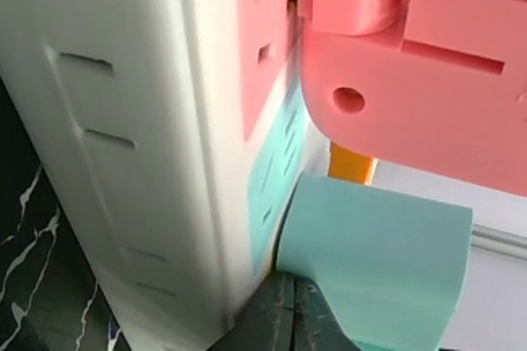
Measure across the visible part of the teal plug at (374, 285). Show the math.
True size ≈ 4.0 cm
Edges: (278, 261), (456, 306)
Size in pixels = √((456 − 278)² + (306 − 261)²) = 184 px
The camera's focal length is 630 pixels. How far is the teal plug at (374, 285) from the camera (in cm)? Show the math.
Distance from the camera = focal length × true size / size in pixels = 630 × 4.0 / 184 = 13.7 cm
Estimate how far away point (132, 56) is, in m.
0.067
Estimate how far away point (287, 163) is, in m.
0.127
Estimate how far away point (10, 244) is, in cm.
9.6
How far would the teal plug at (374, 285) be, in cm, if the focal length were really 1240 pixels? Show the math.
Distance from the camera = focal length × true size / size in pixels = 1240 × 4.0 / 184 = 27.0 cm
